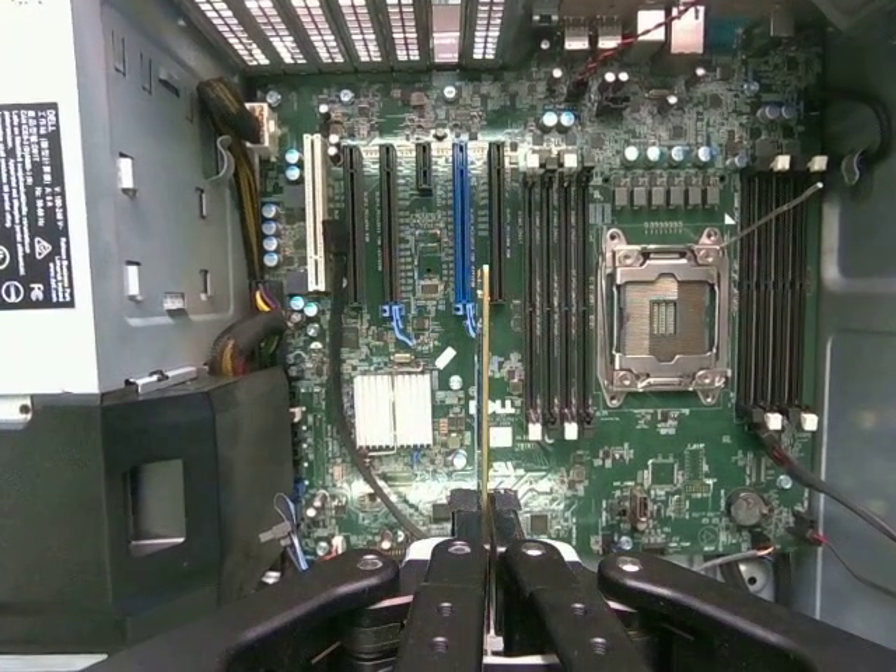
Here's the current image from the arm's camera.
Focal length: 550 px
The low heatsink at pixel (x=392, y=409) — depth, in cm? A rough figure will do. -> The depth is 32 centimetres.
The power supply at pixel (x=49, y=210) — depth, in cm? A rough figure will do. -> The depth is 17 centimetres.
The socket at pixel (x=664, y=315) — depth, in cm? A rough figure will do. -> The depth is 32 centimetres.
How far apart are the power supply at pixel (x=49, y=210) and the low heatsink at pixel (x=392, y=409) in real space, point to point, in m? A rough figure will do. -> About 0.19 metres, straight-line.
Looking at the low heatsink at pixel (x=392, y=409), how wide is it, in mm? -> I'd say 44 millimetres.
